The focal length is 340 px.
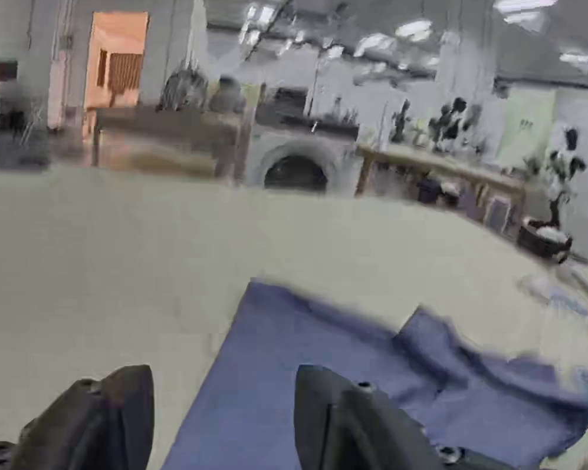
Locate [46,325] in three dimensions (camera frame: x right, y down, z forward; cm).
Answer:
(-31.0, 12.4, 34.0)

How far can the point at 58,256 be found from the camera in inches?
18.93

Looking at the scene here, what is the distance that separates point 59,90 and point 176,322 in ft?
21.450

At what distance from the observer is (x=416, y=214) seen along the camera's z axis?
1.323m

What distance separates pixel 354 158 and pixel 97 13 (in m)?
6.196

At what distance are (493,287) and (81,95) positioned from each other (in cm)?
689.8

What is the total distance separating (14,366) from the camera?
0.268 metres

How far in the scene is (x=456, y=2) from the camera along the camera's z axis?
556.1 cm

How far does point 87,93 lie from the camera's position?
526.9cm

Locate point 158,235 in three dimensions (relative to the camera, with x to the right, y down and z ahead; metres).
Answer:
(-0.281, 0.003, 0.663)

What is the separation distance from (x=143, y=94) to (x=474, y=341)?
6.630 metres

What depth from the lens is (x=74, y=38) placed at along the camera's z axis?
470.7 centimetres

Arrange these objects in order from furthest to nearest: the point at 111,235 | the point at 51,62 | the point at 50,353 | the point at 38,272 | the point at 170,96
the point at 51,62 > the point at 170,96 > the point at 111,235 > the point at 38,272 > the point at 50,353

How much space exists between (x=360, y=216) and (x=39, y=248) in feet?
3.077

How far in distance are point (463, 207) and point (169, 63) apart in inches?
223.41

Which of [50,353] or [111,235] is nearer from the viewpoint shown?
[50,353]

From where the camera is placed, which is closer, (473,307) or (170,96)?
(473,307)

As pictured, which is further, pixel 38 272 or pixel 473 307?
pixel 473 307

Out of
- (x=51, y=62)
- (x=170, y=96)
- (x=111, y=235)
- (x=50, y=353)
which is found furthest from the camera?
(x=51, y=62)

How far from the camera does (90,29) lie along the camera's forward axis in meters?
4.748

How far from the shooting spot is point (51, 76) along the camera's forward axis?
14.268 ft

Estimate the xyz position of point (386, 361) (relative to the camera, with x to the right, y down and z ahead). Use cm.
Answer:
(14.2, 18.4, 46.8)

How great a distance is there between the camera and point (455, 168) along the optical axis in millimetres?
1984
